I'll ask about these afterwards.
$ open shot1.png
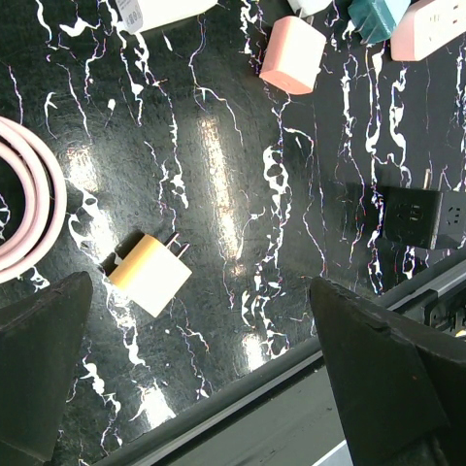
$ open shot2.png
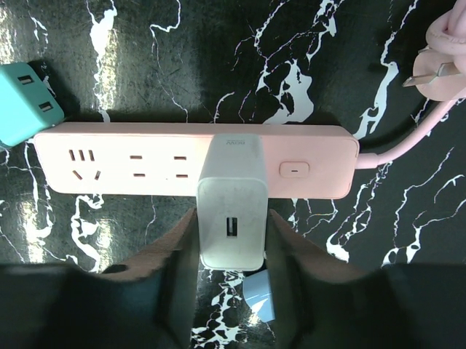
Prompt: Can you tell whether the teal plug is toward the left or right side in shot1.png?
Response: right

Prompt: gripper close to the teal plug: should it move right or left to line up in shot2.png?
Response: left

